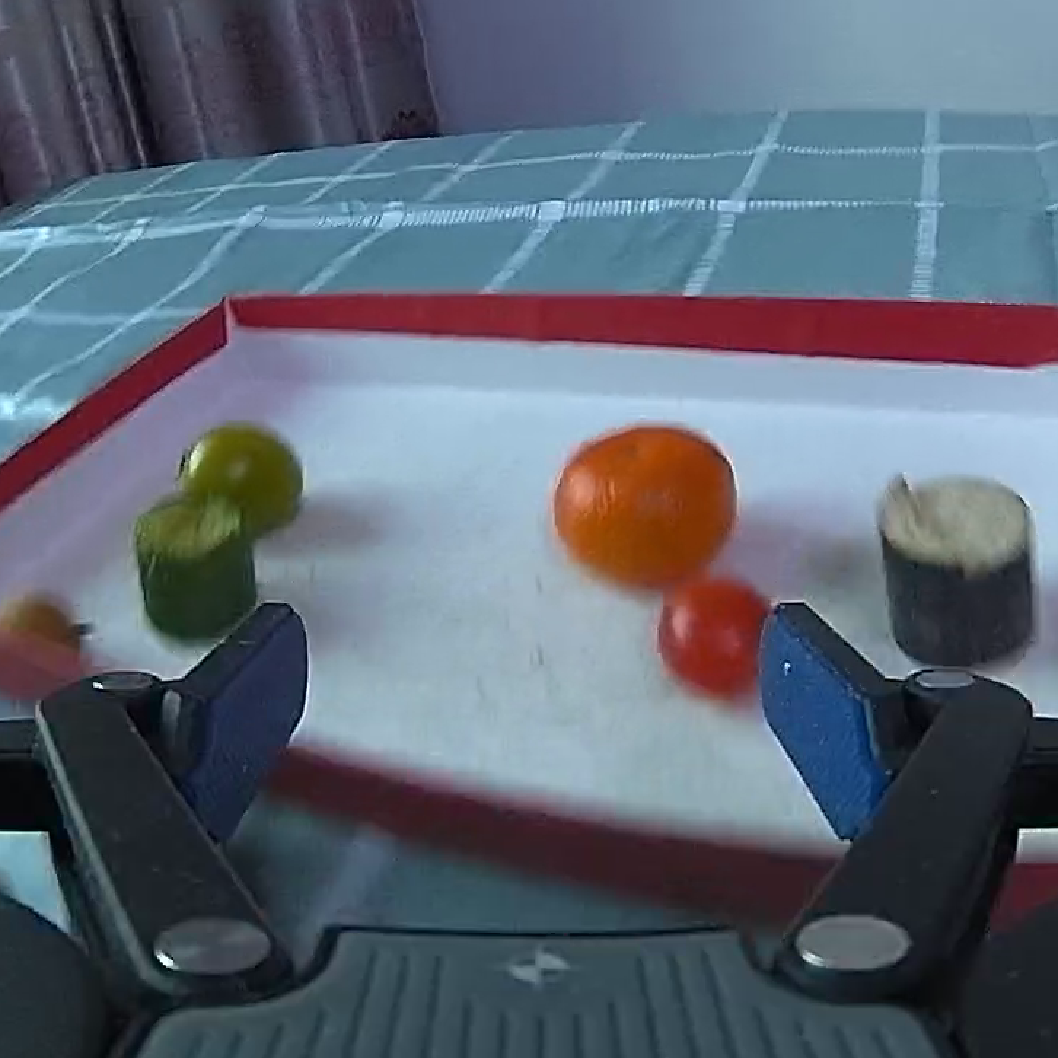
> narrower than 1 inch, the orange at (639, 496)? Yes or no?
No
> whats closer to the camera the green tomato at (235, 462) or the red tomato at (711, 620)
The red tomato
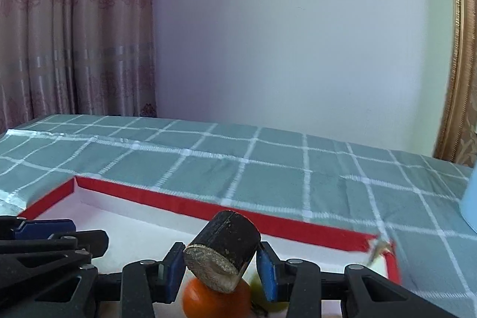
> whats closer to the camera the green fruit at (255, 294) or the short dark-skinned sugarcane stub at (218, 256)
The short dark-skinned sugarcane stub
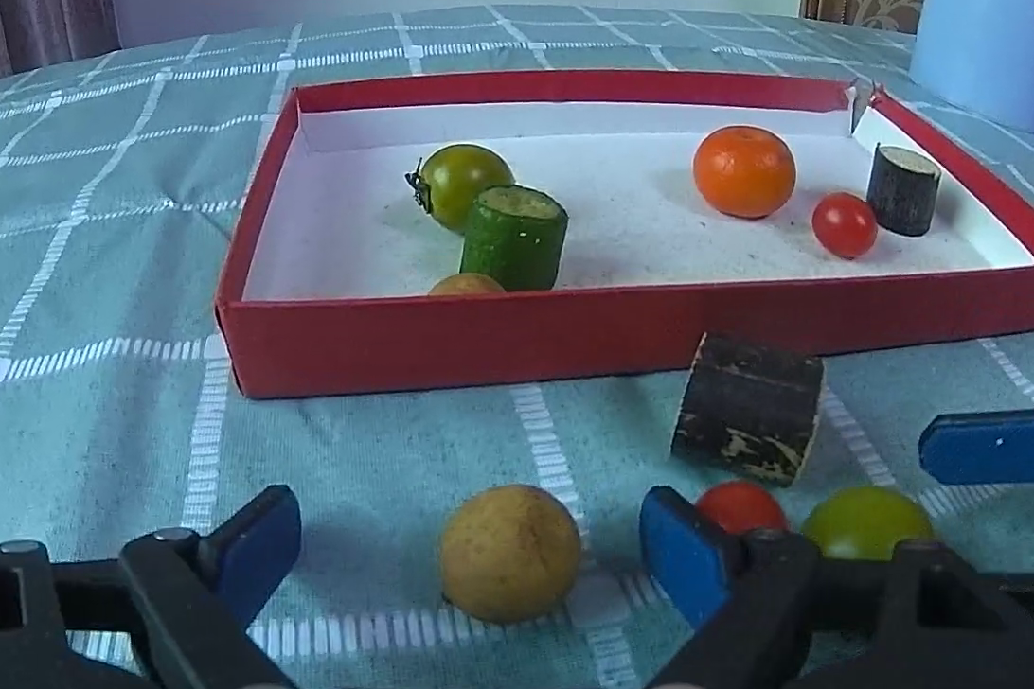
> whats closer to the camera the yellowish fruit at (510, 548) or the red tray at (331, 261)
The yellowish fruit
